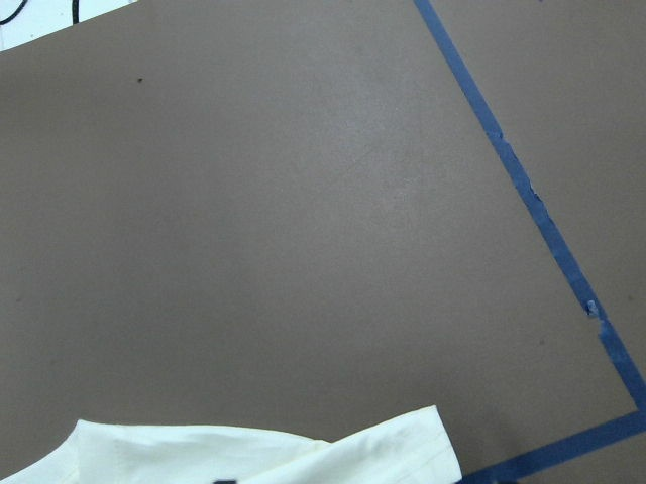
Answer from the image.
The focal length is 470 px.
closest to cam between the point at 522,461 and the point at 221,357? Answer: The point at 522,461 is nearer.
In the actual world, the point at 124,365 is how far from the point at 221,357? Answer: 60 mm
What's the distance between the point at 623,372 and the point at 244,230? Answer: roughly 228 mm
